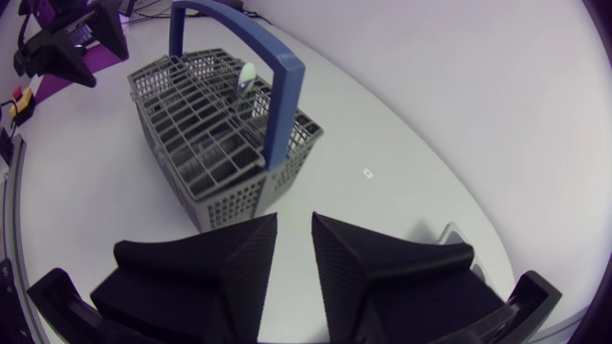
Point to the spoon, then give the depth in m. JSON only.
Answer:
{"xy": [247, 76], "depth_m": 0.209}

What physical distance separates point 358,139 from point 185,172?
351 millimetres

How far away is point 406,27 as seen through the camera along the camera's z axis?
42.4 centimetres

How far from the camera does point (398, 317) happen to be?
0.092 feet

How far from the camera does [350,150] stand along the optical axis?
39.9 cm

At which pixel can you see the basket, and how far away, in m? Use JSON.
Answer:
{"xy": [206, 135], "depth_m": 0.177}

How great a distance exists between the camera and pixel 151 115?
17.1cm

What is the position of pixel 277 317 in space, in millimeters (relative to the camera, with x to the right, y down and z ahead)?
(-22, 176, 198)

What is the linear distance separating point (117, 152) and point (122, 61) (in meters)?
0.338

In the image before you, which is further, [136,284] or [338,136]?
[338,136]

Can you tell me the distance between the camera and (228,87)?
0.733 ft

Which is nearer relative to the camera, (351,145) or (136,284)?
(136,284)

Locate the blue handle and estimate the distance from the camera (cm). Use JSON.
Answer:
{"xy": [278, 76], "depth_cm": 11.6}

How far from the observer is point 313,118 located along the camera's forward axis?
428 mm

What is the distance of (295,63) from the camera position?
0.373 ft

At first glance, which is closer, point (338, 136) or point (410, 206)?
point (410, 206)

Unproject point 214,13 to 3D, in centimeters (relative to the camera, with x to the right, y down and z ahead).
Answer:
(-6.3, -11.2, 12.9)

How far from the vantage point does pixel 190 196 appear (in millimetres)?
138

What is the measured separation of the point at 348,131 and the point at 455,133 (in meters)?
0.302

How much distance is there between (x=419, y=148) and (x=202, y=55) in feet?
1.656
